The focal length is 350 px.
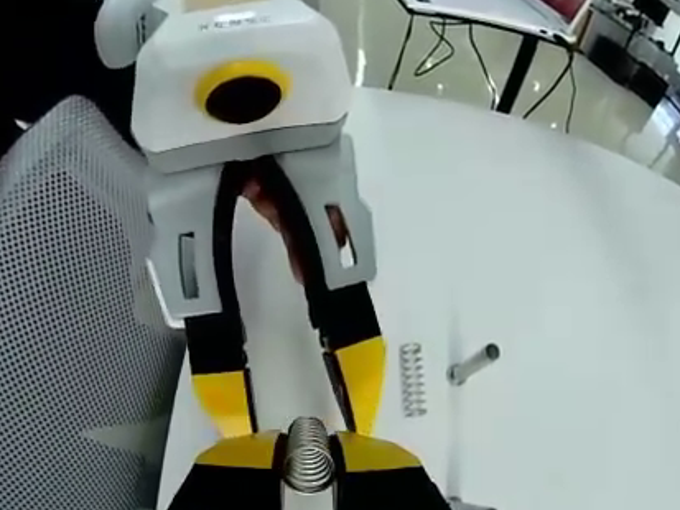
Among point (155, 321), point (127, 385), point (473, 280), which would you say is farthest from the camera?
point (473, 280)

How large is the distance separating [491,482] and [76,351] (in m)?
0.307

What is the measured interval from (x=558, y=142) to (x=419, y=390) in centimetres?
47.6

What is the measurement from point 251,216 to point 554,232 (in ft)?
1.119

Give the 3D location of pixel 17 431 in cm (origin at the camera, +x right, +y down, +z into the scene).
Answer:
(-18.1, 9.6, 11.4)

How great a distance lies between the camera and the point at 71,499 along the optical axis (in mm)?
132

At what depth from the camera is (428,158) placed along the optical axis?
0.401 meters

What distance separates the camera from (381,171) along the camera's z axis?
378 millimetres

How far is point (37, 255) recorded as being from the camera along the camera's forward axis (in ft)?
0.482

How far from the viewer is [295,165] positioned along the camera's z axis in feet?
0.423

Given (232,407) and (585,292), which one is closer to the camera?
(232,407)

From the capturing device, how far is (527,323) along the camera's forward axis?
0.289 metres

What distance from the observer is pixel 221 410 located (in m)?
0.122

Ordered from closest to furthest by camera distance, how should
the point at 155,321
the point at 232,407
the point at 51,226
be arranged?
the point at 232,407 → the point at 51,226 → the point at 155,321

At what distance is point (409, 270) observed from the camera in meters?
0.305

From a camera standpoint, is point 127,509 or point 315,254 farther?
point 127,509

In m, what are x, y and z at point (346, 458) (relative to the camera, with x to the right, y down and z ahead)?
(0.003, 0.058, 0.089)

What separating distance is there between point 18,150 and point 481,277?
1.211 feet

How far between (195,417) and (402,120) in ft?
1.358

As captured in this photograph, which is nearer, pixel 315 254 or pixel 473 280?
pixel 315 254

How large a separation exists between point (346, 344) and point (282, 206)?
5.9cm

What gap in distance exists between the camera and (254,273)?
11.21 inches

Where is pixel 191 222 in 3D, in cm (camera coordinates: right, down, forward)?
(-5.5, -1.3, 12.3)
